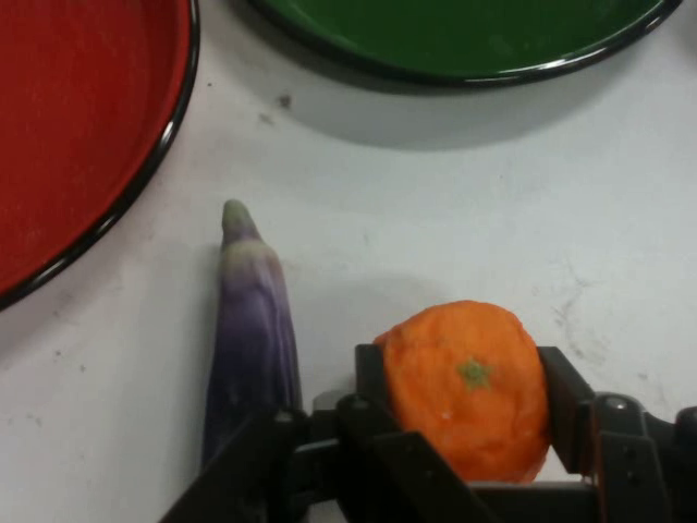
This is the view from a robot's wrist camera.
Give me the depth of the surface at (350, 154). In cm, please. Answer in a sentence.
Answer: Measured from the camera, the surface at (350, 154) is 26.1 cm away.
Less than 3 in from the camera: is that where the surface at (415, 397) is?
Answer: no
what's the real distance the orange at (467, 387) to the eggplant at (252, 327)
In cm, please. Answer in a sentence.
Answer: The distance from the orange at (467, 387) to the eggplant at (252, 327) is 6.8 cm.
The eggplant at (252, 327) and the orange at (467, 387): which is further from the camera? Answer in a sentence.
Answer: As for the eggplant at (252, 327) and the orange at (467, 387), the farther away is the eggplant.
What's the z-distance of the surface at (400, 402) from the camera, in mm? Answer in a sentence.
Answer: The depth of the surface at (400, 402) is 156 mm.
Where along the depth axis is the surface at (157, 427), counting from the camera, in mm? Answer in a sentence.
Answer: The surface at (157, 427) sits 220 mm from the camera.
